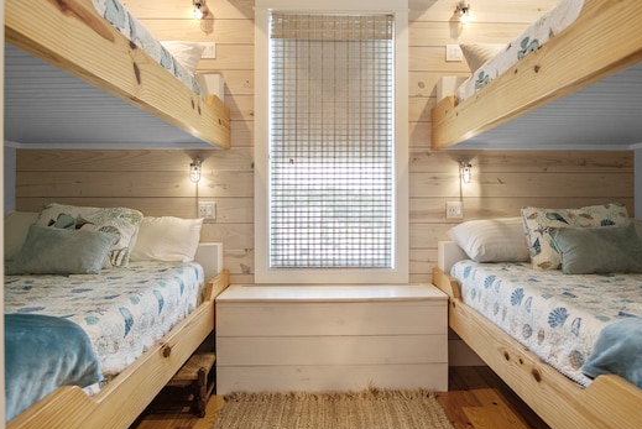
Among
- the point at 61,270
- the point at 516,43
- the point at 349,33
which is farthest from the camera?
the point at 349,33

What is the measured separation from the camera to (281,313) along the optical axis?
2074mm

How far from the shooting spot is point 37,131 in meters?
2.03

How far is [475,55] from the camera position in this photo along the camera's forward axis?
2.10m

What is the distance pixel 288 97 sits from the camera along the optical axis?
2.42 meters

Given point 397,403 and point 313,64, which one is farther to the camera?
point 313,64

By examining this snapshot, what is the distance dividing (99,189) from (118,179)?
119 millimetres

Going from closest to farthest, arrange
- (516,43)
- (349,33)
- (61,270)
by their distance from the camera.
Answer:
(516,43)
(61,270)
(349,33)

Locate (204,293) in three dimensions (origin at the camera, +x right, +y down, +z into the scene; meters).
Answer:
(-0.60, 0.41, 2.19)

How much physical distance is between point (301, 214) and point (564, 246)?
138 cm

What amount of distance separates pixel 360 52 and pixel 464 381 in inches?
76.5

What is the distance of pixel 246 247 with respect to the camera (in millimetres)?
2470

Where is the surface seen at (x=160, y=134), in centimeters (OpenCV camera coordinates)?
(-78, -39, 203)

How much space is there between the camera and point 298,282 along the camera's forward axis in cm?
245

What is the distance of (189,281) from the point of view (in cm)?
199

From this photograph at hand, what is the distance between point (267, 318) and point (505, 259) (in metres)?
1.26

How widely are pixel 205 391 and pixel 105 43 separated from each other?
1512mm

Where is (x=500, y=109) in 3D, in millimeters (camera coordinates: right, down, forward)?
(668, -392, 1497)

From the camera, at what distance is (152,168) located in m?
2.46

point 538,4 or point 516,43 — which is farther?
point 538,4

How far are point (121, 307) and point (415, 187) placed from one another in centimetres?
169

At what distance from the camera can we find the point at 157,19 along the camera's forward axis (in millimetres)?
2428
